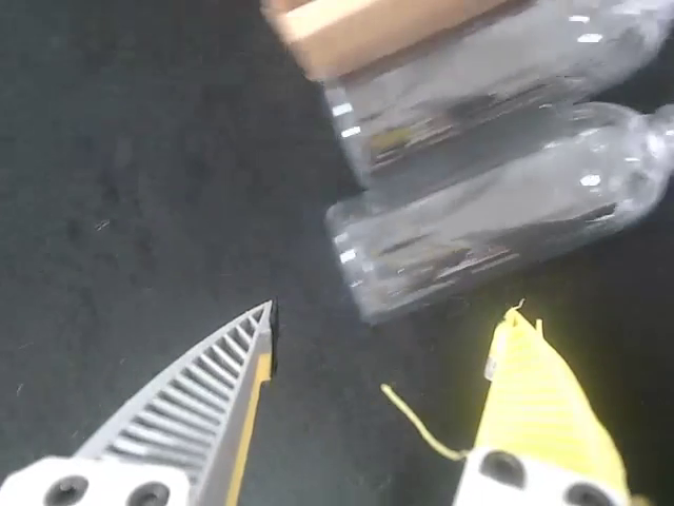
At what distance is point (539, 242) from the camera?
17.3 centimetres

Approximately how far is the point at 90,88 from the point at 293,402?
0.15 meters

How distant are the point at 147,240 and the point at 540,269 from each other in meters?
0.15

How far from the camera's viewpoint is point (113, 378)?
0.20m

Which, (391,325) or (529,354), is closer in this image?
(529,354)

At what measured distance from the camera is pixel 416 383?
187 mm

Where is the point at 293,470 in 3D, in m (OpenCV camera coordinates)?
(-0.013, 0.091, 0.197)

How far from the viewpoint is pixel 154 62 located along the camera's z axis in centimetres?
19.1

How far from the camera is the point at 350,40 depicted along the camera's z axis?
134mm

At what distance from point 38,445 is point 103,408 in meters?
0.04

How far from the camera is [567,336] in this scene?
0.581ft

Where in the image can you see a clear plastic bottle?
(495, 224)

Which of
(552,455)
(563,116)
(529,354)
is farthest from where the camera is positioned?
(563,116)

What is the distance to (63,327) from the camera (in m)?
0.21

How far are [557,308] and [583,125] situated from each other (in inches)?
2.56

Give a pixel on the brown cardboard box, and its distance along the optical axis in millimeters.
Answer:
[369,32], 133 millimeters

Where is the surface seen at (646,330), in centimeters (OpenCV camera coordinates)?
(11.6, 3.0, 17.3)

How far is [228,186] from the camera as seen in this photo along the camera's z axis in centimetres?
19.1

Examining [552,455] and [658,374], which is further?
[658,374]
